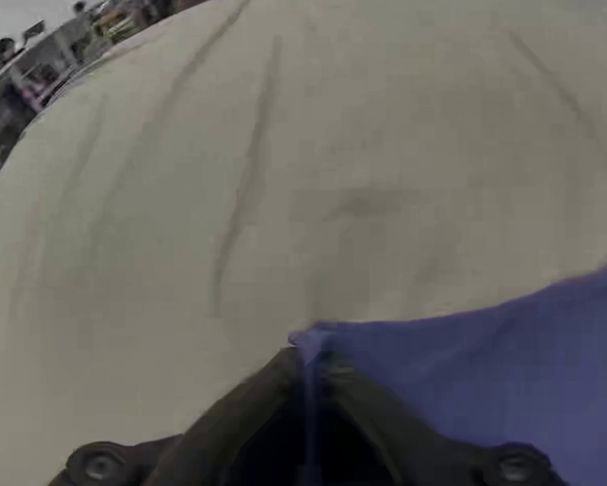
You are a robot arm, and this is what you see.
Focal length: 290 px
Can you estimate how far the spot at pixel 301,14 is from the spot at pixel 486,54, in mm? Just the number.
272
At what distance from the camera does the spot at pixel 104,115 appear, in mm? Just the number.
320
Between the spot at pixel 486,54 and the spot at pixel 341,226, what's closest to the camera?
spot at pixel 341,226
I'm trying to tell which is farther from the camera, the spot at pixel 259,119 or the spot at pixel 122,36.
spot at pixel 122,36
How far does the spot at pixel 301,14 lie from the point of view of this shot, in mm? Just the number.
328
How far away does the spot at pixel 424,228 sit from the point where this was shot, in mm? Just the number.
126
